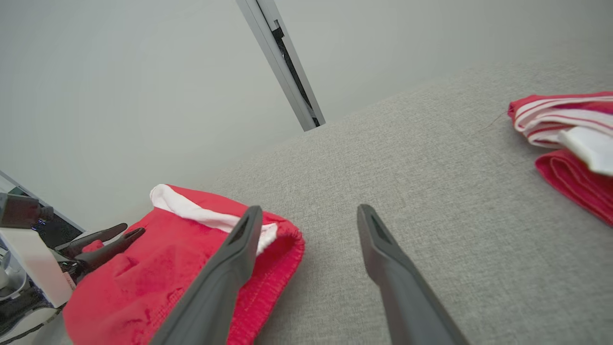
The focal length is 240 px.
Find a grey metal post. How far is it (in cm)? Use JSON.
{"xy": [287, 67], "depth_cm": 54.0}
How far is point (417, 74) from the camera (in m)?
0.534
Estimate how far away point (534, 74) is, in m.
0.223
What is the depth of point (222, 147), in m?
0.649
